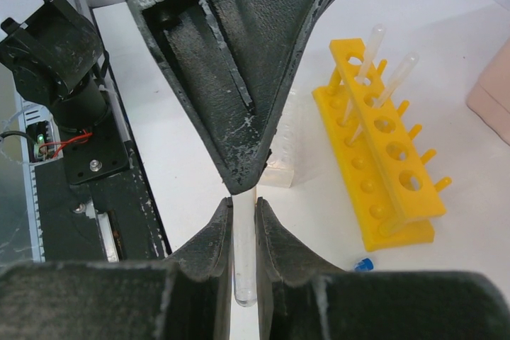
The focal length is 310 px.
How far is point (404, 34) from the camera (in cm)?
51.9
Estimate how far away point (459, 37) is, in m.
0.52
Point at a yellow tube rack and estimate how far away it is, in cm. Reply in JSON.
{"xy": [393, 193], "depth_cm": 27.1}
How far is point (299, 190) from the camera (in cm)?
36.7
